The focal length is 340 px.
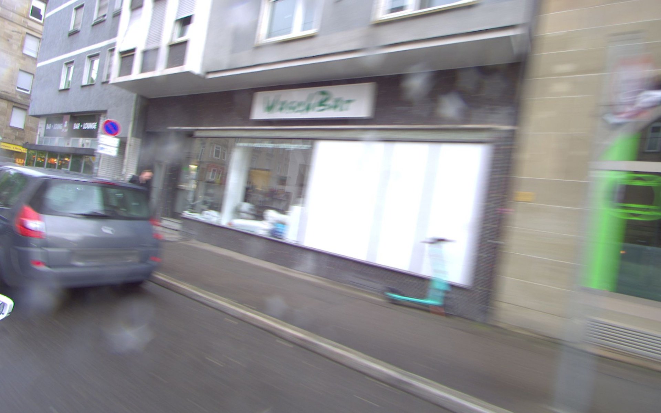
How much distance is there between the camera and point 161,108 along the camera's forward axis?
1195 cm

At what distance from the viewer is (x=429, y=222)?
240 inches

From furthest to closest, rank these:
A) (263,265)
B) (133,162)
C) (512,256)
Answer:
(133,162) → (263,265) → (512,256)

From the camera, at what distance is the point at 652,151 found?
6.44 m

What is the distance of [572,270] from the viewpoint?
4902 millimetres

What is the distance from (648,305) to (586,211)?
1.36 m

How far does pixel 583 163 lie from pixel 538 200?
75 centimetres

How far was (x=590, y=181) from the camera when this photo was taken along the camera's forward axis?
192 inches

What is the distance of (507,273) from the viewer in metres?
5.35

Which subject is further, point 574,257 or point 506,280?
point 506,280

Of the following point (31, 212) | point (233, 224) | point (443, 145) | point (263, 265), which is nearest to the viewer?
point (31, 212)

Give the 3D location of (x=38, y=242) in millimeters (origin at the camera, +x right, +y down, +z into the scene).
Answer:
(-3187, 280, 3686)

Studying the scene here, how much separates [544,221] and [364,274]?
3194 millimetres

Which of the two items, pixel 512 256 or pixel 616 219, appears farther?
pixel 512 256

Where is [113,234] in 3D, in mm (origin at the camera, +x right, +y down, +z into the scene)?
(-2727, 225, 4246)

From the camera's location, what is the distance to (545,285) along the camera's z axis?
198 inches

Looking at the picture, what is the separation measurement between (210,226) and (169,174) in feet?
10.3

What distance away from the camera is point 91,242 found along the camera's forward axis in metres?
4.04

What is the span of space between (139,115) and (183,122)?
2544 millimetres

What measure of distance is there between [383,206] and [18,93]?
38694mm

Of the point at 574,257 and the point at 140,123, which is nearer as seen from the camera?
the point at 574,257

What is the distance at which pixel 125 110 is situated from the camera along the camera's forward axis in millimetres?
12912

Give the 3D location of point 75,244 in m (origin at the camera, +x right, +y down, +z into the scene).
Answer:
(-2.96, 0.32, 3.93)
